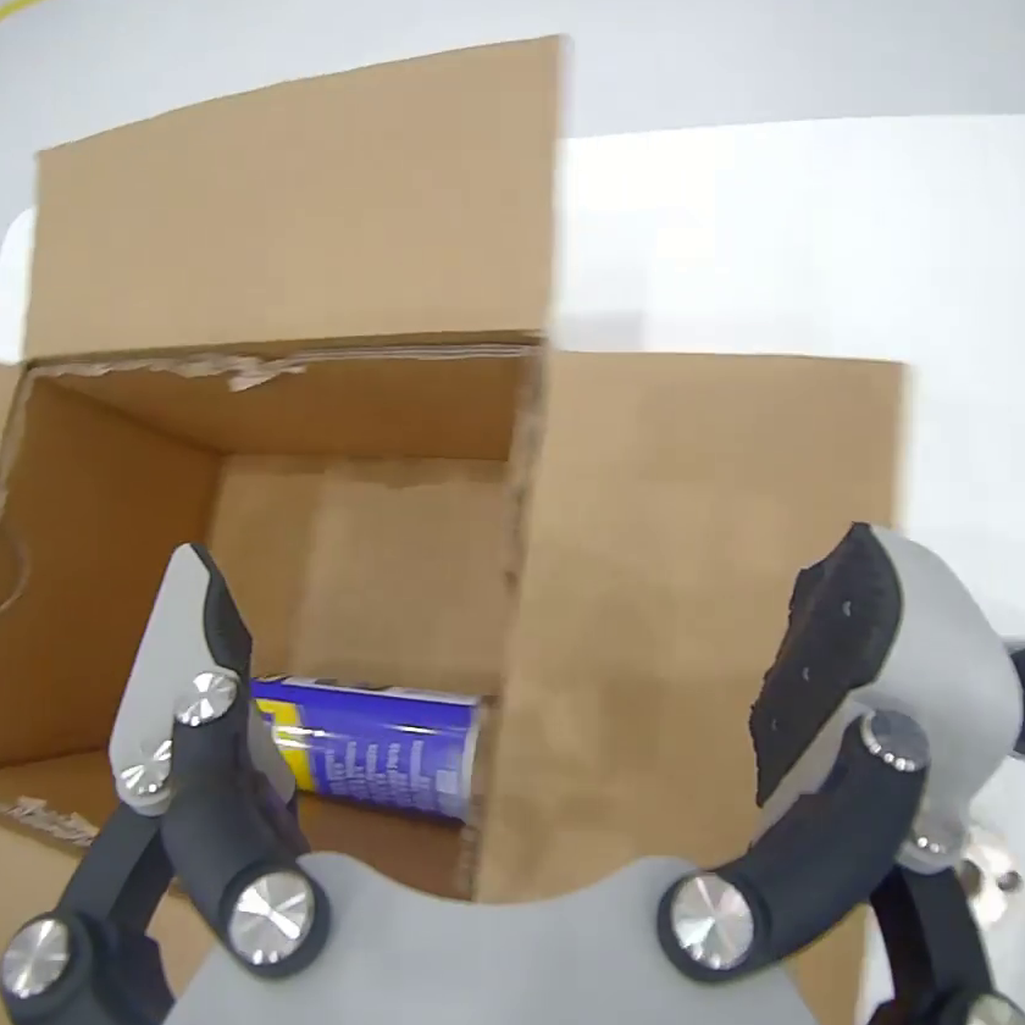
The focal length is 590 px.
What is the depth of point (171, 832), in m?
0.069
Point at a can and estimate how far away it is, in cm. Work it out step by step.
Location: (369, 751)
Edge pixels: (354, 803), (370, 689)
Span in pixels = sqrt((370 - 354)^2 + (803 - 689)^2) = 115 px
Physical span ≈ 5.9 cm
Depth = focal length * physical span / span in pixels = 590 * 5.9 / 115 = 30.3 cm
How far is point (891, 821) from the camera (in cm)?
6.1
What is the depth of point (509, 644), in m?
0.207
